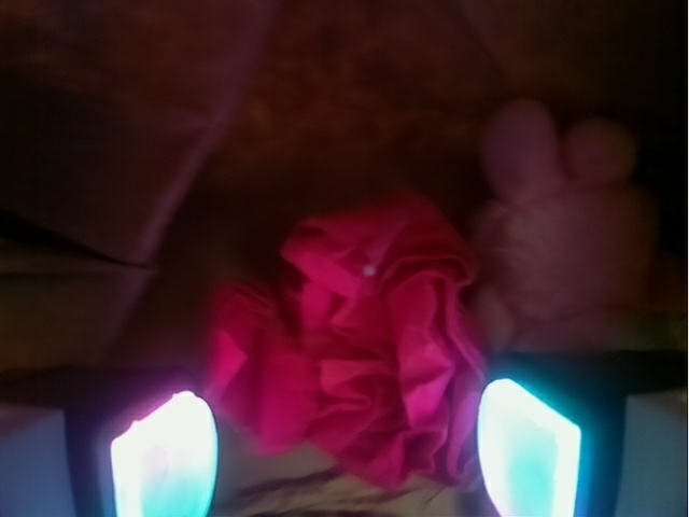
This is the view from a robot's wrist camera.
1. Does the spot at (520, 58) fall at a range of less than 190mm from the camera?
Yes
